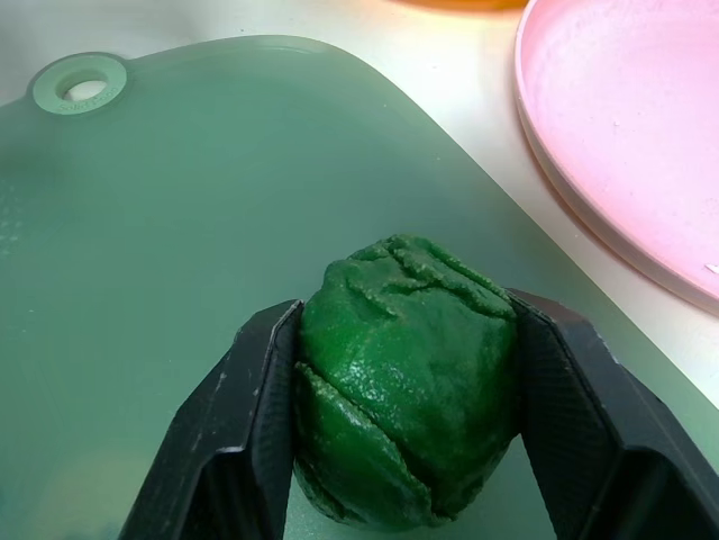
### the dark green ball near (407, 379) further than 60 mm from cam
Yes.

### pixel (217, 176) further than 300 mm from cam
No.

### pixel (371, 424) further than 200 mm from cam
No.

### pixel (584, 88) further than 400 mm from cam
No.

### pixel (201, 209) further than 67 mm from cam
Yes.

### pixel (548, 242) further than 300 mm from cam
No.

